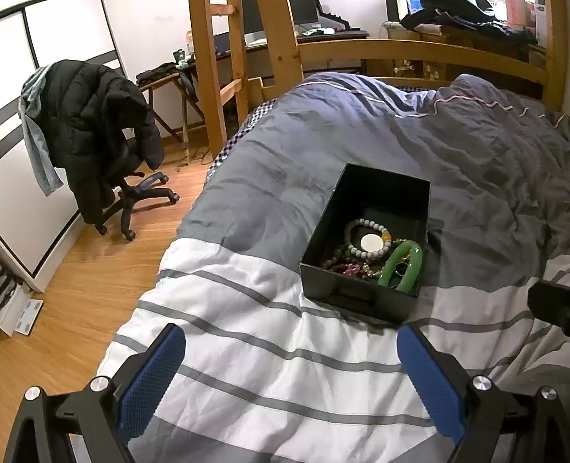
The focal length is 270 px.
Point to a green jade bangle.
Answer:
(402,265)

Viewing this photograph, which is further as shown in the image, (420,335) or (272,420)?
(272,420)

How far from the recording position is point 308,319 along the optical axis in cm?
27.2

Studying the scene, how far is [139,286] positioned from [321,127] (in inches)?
42.44

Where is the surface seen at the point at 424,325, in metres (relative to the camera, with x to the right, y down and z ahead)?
(0.146, 0.096, 0.247)

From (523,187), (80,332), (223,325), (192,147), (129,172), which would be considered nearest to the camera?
(223,325)

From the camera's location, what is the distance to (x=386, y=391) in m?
0.207

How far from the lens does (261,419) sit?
0.196m

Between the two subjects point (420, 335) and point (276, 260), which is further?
point (276, 260)

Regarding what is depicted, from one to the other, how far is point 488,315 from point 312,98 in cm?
52.9

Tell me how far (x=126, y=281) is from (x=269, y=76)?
176.7cm

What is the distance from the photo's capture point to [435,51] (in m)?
0.673

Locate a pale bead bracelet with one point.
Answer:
[369,236]

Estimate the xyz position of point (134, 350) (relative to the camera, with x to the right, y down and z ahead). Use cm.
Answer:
(-13.9, 10.5, 20.6)

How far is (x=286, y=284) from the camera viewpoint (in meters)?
0.309

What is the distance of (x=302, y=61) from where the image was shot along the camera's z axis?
80.5 centimetres

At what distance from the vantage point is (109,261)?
1.304 meters

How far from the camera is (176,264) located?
290mm

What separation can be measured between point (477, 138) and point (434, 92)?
0.294m
